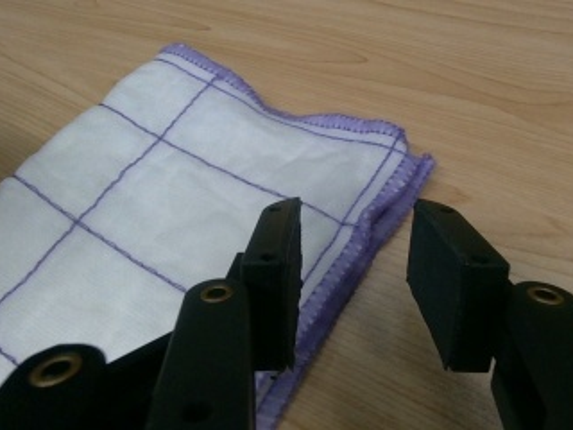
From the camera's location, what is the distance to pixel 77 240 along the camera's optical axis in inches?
6.26

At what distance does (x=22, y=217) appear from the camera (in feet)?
0.545

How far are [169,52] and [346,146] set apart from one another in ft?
0.319

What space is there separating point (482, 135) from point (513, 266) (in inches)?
2.35

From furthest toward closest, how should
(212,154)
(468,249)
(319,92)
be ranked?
(319,92), (212,154), (468,249)

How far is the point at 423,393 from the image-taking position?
11.2 centimetres

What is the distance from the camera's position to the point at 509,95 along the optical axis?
16.5 cm

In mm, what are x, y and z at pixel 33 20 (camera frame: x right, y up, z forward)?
(-167, 129, 270)

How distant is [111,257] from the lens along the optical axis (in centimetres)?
15.6

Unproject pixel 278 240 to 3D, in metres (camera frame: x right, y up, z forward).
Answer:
(-0.001, -0.005, 0.081)

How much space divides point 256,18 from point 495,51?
5.24 inches

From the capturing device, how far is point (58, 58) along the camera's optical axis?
9.49 inches

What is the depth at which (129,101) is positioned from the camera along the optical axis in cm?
17.7

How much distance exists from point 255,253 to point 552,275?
10.5 cm

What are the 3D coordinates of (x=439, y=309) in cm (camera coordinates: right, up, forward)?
(3.2, -2.0, 7.8)

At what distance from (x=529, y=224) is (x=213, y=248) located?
11.6 cm

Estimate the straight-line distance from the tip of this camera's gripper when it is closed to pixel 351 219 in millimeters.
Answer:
28

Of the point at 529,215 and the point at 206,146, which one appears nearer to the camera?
the point at 529,215

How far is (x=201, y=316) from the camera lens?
0.066 m

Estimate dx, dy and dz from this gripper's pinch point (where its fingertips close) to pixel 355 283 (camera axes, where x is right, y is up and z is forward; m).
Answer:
(0.006, -0.017, 0.022)

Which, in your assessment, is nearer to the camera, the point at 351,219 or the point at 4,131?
the point at 351,219

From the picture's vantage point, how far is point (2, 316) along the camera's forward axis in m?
0.151

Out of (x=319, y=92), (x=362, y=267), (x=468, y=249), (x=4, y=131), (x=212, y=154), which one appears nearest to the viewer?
(x=468, y=249)

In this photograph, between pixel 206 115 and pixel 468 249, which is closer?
pixel 468 249

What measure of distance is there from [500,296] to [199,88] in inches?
5.83

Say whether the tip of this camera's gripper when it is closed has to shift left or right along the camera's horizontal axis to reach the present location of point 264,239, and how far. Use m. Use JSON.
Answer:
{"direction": "left", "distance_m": 0.023}

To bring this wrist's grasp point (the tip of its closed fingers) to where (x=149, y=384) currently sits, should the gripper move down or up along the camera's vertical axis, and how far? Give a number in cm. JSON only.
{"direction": "down", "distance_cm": 2.2}
